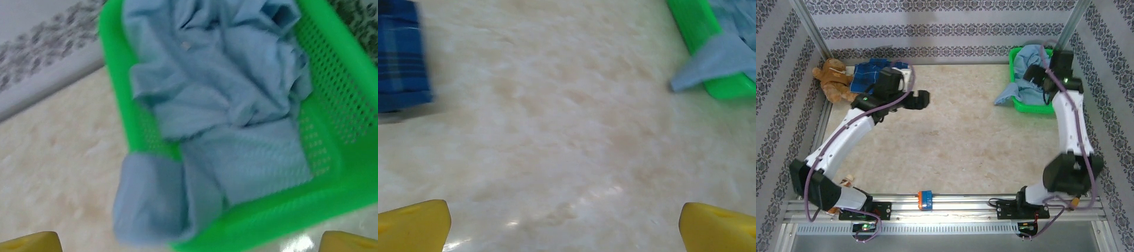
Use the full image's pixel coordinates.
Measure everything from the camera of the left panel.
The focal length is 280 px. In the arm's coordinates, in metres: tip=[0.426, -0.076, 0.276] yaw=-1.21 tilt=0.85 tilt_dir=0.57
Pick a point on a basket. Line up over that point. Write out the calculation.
Basket: pixel (279, 225)
Where the gripper would land: (232, 247)
Offset right in the picture ≈ 0.043 m
Offset up in the picture ≈ 0.018 m
Picture right, in the arm's axes = (cos(yaw), sin(yaw)) = (cos(-1.21), sin(-1.21)) = (0.353, -0.936)
Picture up, in the arm's axes = (-sin(yaw), cos(yaw)) = (0.936, 0.353)
Move = offset right * picture right + offset up * picture up = 0.043 * (0.353, -0.936) + 0.018 * (0.936, 0.353) = (0.032, -0.034) m
New position = tip + move = (0.426, -0.076) + (0.032, -0.034) = (0.458, -0.110) m
Length of the move = sqrt(0.032^2 + (-0.034)^2) = 0.047 m
Already lined up (within 0.02 m)? 0.047 >= 0.02, so no
